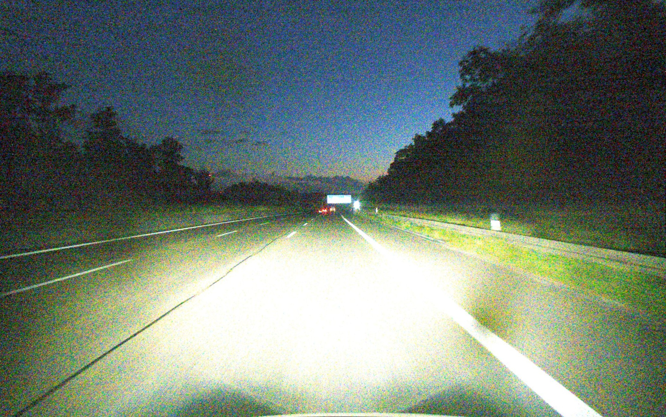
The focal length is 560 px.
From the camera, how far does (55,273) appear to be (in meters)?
12.7

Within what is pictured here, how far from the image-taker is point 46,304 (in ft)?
28.7

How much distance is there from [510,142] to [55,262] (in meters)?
19.5

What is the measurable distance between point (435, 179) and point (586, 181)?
24.3 metres

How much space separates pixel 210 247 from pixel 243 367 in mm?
15644

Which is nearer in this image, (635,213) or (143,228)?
(635,213)

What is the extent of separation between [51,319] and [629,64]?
23423 millimetres

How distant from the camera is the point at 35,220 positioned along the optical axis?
19928 mm

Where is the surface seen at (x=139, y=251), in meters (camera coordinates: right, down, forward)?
(-6.67, 1.47, 18.78)

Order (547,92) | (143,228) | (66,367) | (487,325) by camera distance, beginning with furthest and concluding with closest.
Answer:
(143,228) → (547,92) → (487,325) → (66,367)

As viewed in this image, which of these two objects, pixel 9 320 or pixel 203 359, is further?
pixel 9 320

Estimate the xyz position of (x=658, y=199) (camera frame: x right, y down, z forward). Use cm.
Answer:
(852, -15, 1491)

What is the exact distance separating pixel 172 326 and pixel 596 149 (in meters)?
15.4

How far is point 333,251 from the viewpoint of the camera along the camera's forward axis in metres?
19.2

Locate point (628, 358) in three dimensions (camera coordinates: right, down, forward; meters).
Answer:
(3.04, 1.52, 5.87)

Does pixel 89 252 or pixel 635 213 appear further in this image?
pixel 89 252

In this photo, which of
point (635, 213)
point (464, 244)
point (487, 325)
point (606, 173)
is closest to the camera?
point (487, 325)

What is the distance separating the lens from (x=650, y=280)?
935cm

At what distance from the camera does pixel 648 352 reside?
6112mm

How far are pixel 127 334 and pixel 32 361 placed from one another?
1.31 meters

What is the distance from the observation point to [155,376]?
510 cm

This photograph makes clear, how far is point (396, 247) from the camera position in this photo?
825 inches

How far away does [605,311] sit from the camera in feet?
27.8
